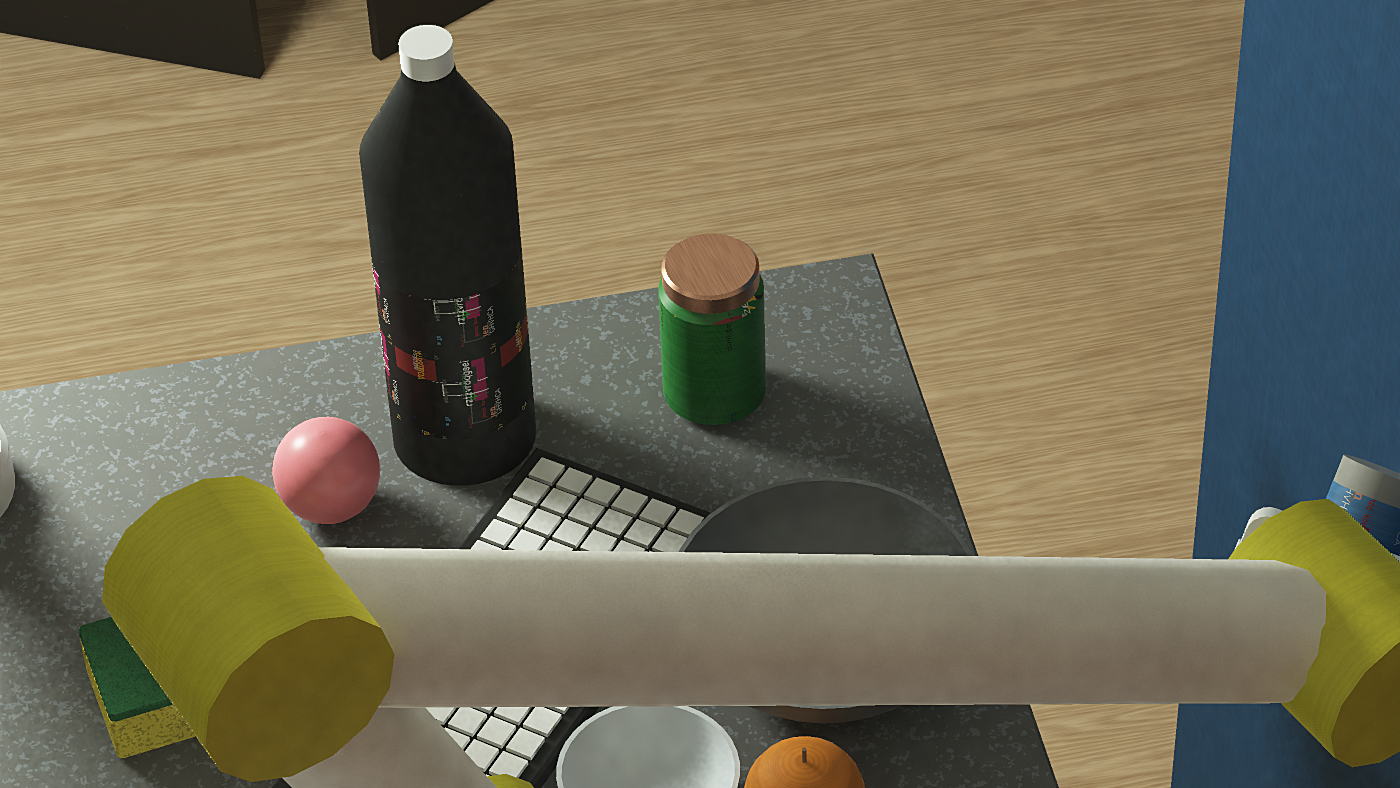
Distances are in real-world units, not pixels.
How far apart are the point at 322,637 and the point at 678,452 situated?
2.538ft

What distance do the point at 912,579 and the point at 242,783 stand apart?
573 millimetres

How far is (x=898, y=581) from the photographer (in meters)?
1.73

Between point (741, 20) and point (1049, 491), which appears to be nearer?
point (1049, 491)

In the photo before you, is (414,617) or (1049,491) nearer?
(414,617)

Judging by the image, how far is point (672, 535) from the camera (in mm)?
2269

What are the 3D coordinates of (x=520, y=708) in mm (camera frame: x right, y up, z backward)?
(-102, -178, -2177)

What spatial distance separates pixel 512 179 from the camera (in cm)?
219.7

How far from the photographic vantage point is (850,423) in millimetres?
2354

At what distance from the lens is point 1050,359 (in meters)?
3.53

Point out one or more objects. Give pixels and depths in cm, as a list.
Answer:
- bottle [448,271]: 220.1 cm

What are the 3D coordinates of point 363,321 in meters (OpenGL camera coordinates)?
(-0.314, 0.068, -3.590)

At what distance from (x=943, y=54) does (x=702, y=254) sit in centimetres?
157.8

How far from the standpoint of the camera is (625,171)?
3.73 m

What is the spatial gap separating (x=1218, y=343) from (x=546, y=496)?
0.54 meters

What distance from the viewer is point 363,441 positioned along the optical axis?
89.75 inches

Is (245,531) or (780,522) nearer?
(245,531)

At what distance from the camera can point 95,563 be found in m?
2.29
